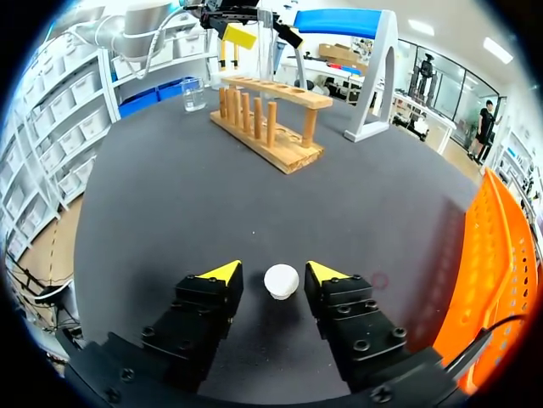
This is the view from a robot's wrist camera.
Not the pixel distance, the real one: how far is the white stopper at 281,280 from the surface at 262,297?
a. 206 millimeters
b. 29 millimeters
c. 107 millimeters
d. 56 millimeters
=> b
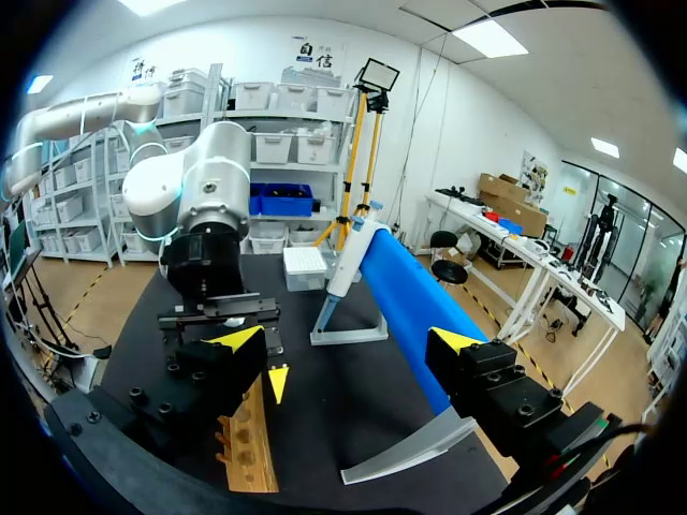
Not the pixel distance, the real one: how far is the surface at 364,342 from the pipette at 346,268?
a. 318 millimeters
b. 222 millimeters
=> b
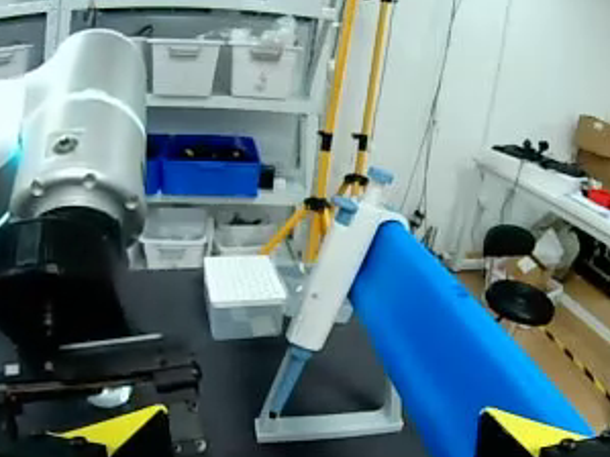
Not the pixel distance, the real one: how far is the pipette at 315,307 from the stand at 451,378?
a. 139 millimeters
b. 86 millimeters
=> a
